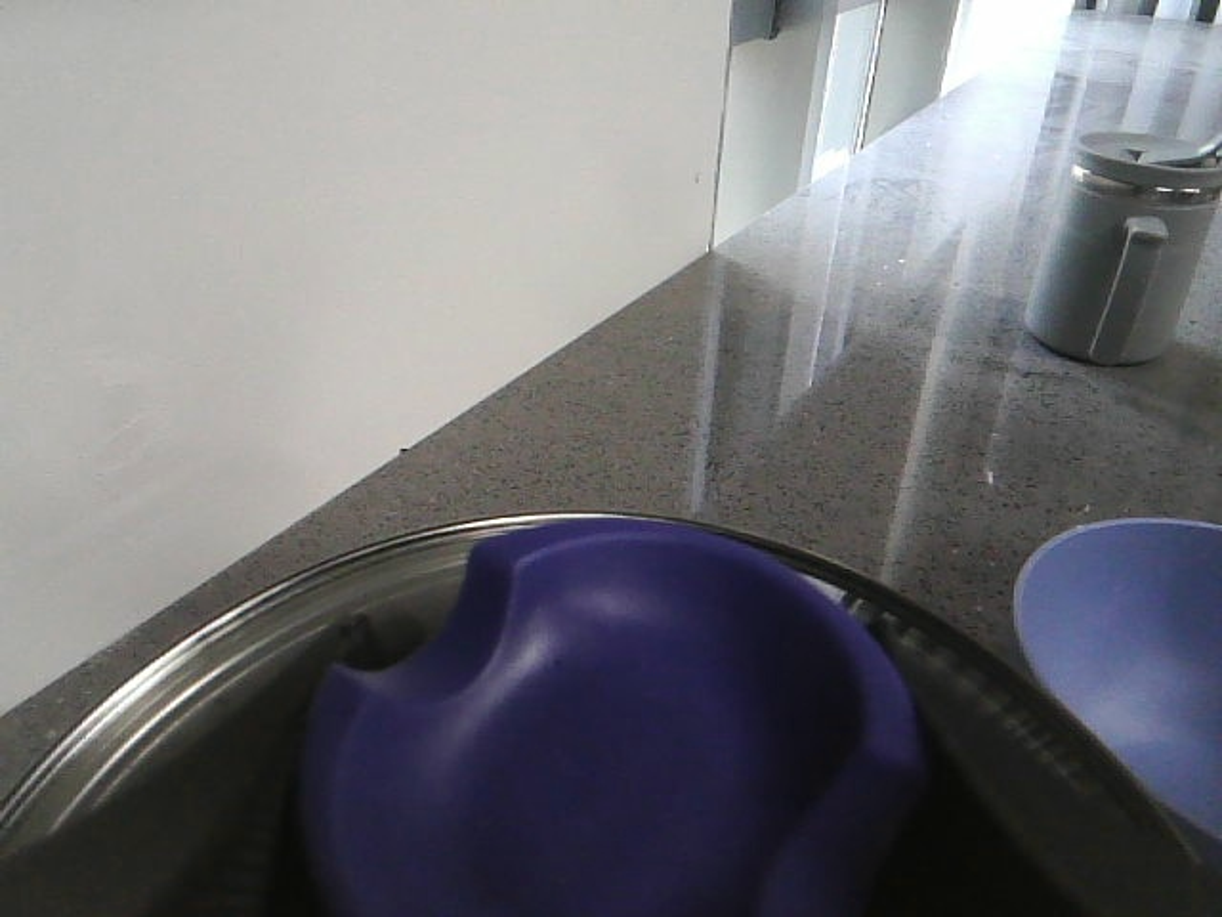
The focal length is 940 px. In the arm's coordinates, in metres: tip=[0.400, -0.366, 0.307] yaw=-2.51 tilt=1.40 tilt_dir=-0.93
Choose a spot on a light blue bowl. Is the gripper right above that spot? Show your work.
Light blue bowl: at (1117, 600)
Where the gripper would land: (608, 687)
Error right in the picture: about 0.196 m
Error up in the picture: about 0.195 m
Picture right, in the arm's axes = (cos(yaw), sin(yaw)) = (cos(-2.51), sin(-2.51)) = (-0.807, -0.590)
Picture up, in the arm's axes = (-sin(yaw), cos(yaw)) = (0.590, -0.807)
Move = error right * picture right + error up * picture up = 0.196 * (-0.807, -0.590) + 0.195 * (0.590, -0.807) = (-0.043, -0.273) m
Goal = tip + move = (0.400, -0.366) + (-0.043, -0.273) = (0.357, -0.639) m
Length of the move = sqrt((-0.043)^2 + (-0.273)^2) = 0.276 m
Lined up (within 0.02 m)? 0.276 >= 0.02, so no
